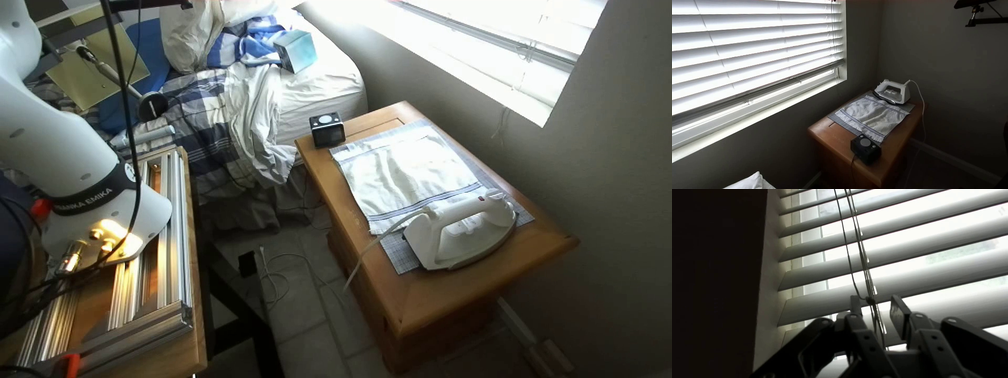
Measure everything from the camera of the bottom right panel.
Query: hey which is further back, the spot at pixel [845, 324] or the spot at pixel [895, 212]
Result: spot at pixel [895, 212]
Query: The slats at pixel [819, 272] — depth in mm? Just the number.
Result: 242
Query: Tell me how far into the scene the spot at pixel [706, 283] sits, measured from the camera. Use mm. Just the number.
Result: 212
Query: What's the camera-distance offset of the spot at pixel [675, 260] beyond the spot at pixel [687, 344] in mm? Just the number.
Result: 53
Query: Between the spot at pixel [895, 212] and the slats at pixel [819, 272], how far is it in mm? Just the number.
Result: 133
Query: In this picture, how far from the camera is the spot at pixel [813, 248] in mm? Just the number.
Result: 258
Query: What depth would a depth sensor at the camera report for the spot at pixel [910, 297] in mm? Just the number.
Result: 210
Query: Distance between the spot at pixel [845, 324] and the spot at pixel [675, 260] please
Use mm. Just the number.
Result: 243
